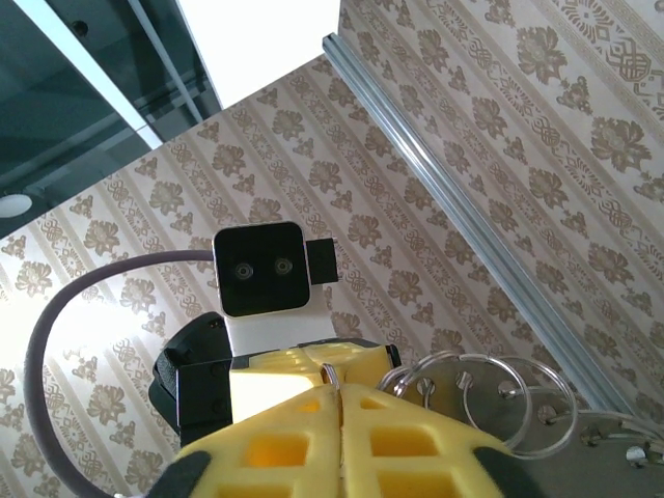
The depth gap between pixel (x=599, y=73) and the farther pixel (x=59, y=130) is 2311 millimeters.
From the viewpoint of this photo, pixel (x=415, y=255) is 798 millimeters away.
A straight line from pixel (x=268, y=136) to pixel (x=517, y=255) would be 542 millimeters long.
